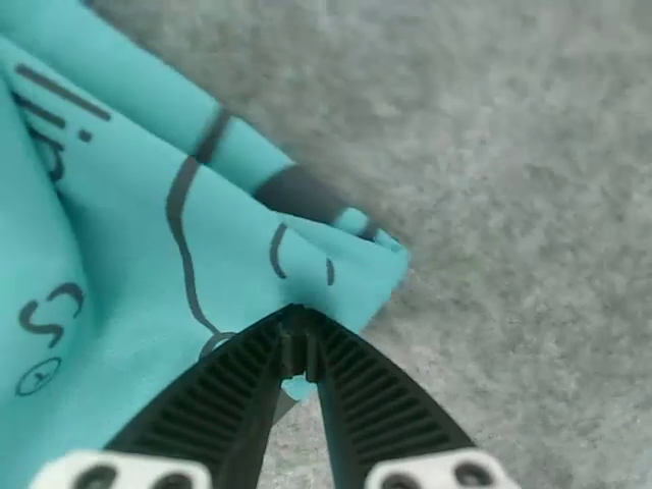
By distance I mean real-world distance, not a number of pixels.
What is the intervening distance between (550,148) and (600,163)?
0.01m

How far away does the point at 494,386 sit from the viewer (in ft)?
0.49

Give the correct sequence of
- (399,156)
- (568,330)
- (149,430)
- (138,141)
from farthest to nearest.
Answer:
(568,330), (399,156), (138,141), (149,430)

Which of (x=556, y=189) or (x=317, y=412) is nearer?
(x=556, y=189)

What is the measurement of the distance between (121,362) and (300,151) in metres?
0.08

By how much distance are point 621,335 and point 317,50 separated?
12.3 cm

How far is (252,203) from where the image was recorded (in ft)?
0.36

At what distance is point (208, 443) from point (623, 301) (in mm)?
124

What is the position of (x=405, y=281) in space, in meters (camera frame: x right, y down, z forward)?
(0.020, 0.011, 0.134)

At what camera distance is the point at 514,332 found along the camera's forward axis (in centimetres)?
14.1

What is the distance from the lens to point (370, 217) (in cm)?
12.6

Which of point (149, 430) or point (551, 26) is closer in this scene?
point (149, 430)

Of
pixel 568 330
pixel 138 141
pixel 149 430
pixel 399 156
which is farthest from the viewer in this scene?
pixel 568 330

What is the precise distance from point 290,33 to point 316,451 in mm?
130

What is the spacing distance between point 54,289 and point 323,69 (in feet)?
0.27

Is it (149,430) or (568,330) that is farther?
(568,330)

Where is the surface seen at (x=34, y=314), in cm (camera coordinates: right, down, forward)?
(-6.7, 1.5, 10.2)

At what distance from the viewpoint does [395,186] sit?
0.406 feet

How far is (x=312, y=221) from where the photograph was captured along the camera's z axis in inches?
4.56

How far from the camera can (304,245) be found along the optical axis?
0.380ft

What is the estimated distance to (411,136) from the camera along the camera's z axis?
0.390ft

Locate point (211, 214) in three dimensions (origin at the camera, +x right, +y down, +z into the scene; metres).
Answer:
(-0.030, -0.007, 0.110)

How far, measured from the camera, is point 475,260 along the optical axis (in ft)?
0.43
